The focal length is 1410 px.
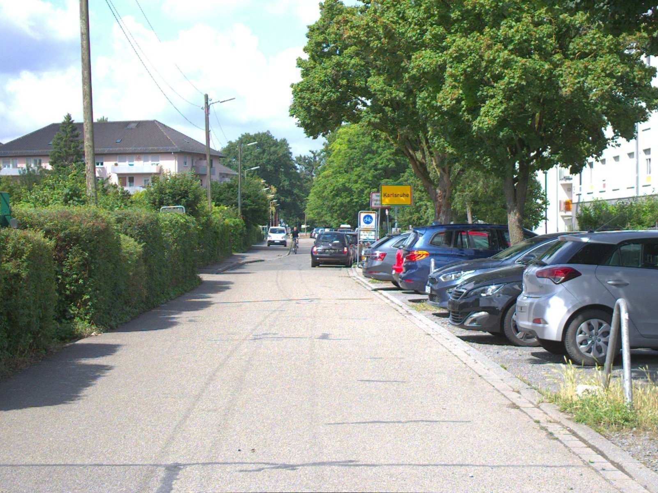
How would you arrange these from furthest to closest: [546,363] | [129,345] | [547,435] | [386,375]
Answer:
1. [129,345]
2. [546,363]
3. [386,375]
4. [547,435]

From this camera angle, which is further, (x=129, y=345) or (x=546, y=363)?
(x=129, y=345)

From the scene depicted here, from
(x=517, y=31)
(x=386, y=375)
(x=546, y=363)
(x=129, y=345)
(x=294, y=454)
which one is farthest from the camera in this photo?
(x=517, y=31)

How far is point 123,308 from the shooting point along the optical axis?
69.9 feet

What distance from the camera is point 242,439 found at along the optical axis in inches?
396

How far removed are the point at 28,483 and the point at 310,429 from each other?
9.40 feet

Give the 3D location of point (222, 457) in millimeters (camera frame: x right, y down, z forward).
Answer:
(-699, 1377, 9272)

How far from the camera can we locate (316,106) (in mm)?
38973

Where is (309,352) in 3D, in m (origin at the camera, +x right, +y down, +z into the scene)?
(-0.23, 1.27, 17.02)

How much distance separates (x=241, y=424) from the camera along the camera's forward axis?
35.4 feet

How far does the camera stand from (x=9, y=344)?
1352cm

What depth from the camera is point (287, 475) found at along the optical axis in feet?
28.2

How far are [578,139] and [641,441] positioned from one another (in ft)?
58.4

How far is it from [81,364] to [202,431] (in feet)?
16.9

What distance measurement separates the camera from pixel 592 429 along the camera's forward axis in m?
10.6

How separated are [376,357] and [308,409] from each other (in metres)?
4.84

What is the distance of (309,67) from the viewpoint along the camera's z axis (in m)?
43.6

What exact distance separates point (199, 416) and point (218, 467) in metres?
2.30

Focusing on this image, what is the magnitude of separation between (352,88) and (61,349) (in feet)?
77.0

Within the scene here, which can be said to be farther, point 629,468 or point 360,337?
point 360,337

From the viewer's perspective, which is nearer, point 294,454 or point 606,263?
point 294,454

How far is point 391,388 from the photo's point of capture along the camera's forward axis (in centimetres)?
1333

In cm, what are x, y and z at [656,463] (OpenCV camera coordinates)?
(212, 140, 915)
